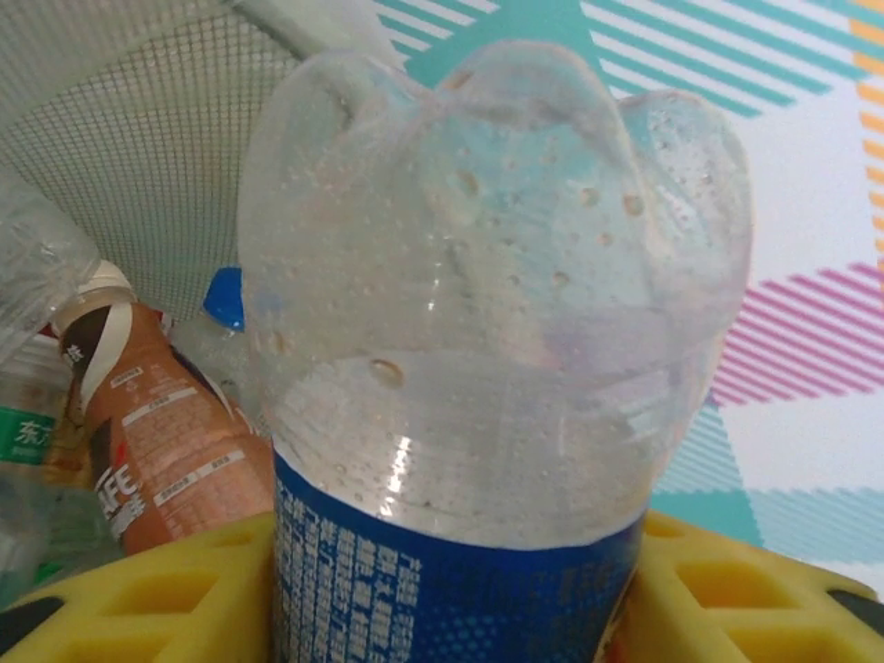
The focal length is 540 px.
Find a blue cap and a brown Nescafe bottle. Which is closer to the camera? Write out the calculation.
Blue cap: pixel (223, 303), depth ≈ 23.9 cm
Brown Nescafe bottle: pixel (183, 468), depth ≈ 17.4 cm
Comparison: 17.4 < 23.9
Closer: brown Nescafe bottle
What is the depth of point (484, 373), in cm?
6.1
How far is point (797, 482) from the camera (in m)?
0.363
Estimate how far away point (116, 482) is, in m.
0.177
